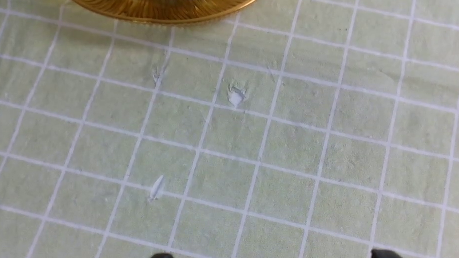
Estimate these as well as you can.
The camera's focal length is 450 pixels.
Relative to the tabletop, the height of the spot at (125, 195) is 0.000 metres.
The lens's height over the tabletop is 0.336 metres.
